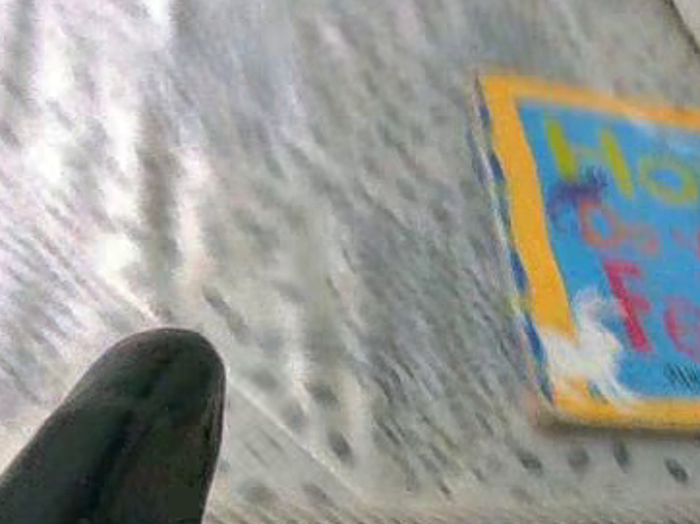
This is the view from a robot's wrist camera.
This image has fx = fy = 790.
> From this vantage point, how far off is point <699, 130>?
It's about 38.6 centimeters away.
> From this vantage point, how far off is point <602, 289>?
It's about 29.9 centimeters away.
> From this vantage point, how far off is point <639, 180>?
It's about 35.2 centimeters away.
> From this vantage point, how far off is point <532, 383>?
It's about 26.6 centimeters away.
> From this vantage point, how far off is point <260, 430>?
It's about 24.3 centimeters away.
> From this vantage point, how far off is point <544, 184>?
It's about 33.7 centimeters away.
